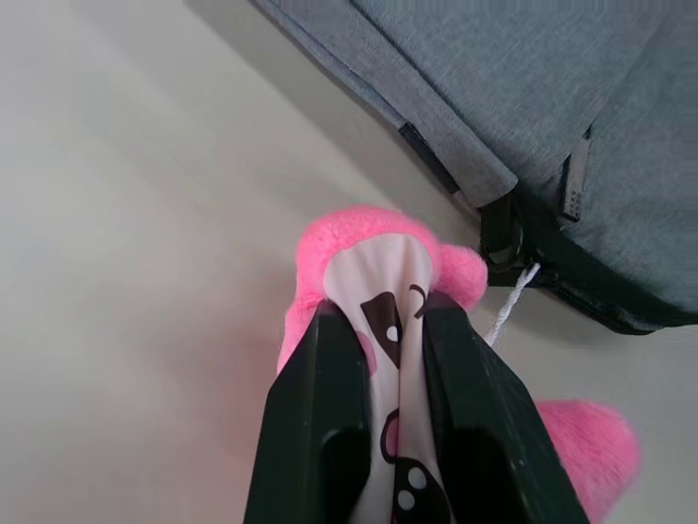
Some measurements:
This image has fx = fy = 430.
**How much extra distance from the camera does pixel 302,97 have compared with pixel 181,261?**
~2.1cm

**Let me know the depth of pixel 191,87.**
~14.3cm

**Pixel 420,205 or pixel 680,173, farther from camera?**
pixel 680,173

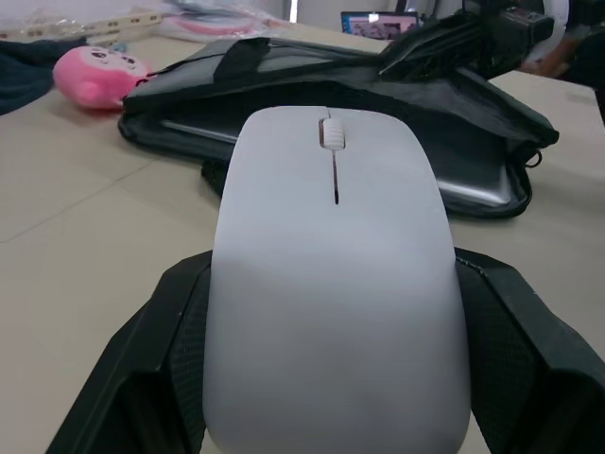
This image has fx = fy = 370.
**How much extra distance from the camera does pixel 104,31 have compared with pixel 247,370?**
~45.2cm

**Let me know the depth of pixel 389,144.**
~10.3cm

